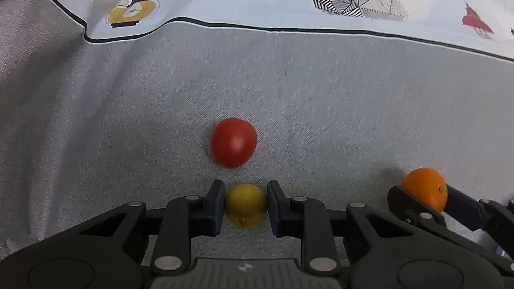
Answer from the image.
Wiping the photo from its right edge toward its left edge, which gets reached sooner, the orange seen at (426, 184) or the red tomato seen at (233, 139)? the orange
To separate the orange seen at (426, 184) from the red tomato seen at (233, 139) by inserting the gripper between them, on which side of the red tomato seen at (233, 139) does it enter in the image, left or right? right
